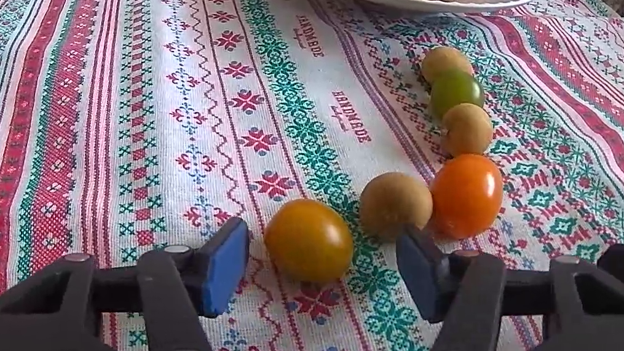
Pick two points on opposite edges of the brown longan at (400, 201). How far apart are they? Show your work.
Actual size ≈ 2.8 cm
Opposite edges: (359, 220), (428, 189)
Size in the image = √((428 - 359)² + (220 - 189)²) = 76 px
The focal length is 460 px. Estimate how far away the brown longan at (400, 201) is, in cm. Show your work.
Distance = focal length × actual size / size in the image = 460 × 2.8 / 76 = 16.9 cm
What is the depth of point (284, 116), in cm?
22.7
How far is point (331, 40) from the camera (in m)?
0.274
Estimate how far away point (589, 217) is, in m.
0.185
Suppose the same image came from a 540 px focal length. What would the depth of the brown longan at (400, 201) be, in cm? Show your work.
Distance = focal length × actual size / size in the image = 540 × 2.8 / 76 = 19.9 cm
